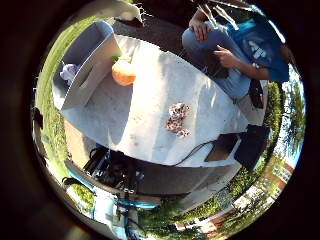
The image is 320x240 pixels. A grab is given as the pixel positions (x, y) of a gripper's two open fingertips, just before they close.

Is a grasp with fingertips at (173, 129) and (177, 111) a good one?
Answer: No

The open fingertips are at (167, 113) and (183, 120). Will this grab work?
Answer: Yes

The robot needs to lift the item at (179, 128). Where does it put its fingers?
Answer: [[166, 119], [183, 122]]

